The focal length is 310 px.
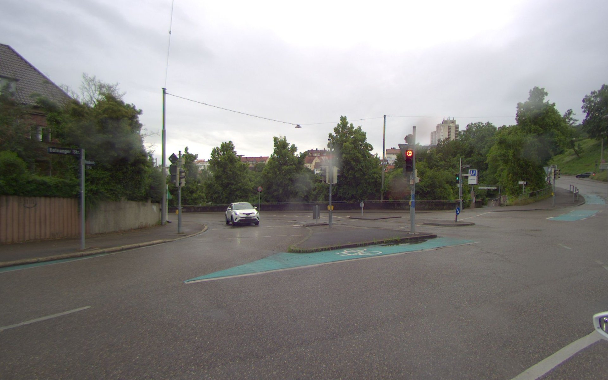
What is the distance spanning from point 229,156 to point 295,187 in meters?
12.3

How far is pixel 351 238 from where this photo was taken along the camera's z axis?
1021 centimetres

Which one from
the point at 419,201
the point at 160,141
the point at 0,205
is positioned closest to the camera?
the point at 0,205

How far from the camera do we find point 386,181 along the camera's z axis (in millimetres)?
31569

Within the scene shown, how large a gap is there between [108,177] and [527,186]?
34514mm

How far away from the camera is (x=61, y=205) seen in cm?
1254

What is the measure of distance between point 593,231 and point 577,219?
470cm

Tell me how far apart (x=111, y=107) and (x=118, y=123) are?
51.2 inches

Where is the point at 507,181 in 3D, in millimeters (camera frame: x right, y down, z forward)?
(20006, -980, 30963)

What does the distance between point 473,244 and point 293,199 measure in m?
30.9

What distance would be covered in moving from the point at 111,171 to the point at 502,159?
3772cm

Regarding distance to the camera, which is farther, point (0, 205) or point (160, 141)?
point (160, 141)

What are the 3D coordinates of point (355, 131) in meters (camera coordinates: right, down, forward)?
(5.80, -6.92, 36.80)

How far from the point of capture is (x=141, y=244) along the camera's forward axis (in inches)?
421

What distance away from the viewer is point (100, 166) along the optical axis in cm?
1388

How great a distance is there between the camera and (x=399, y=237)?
1073 cm

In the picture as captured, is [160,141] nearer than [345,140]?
Yes

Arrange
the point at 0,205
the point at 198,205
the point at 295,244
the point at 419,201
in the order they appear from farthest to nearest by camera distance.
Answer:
the point at 198,205 > the point at 419,201 > the point at 0,205 > the point at 295,244

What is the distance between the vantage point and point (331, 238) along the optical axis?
1015 centimetres

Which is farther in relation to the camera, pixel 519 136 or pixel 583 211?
pixel 519 136

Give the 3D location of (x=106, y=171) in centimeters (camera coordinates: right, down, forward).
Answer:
(-885, -89, 1380)

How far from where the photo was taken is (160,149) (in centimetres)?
2105

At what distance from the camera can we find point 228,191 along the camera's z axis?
4515 centimetres
